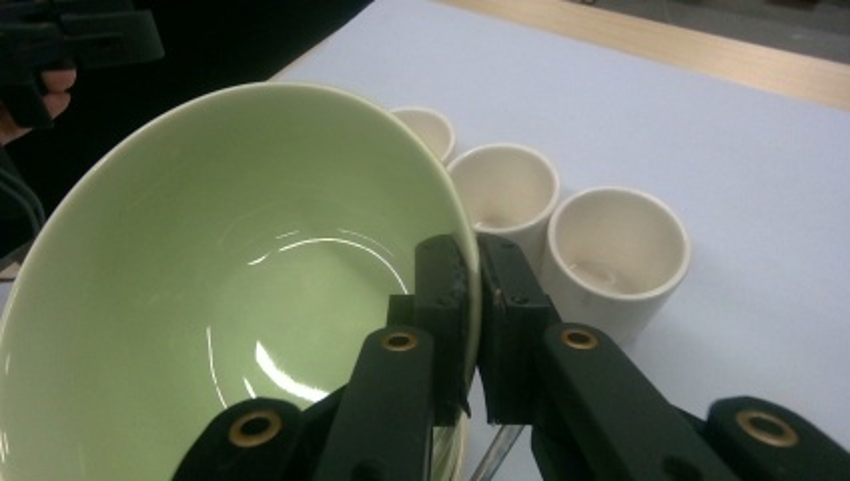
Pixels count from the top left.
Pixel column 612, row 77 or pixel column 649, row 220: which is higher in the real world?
pixel column 649, row 220
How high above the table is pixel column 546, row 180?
2.5 inches
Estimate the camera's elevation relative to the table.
9.6 inches
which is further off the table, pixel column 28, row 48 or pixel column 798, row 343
pixel column 28, row 48
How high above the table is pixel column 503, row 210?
1.1 inches
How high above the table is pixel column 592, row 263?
0.7 inches
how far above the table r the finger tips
5.8 inches
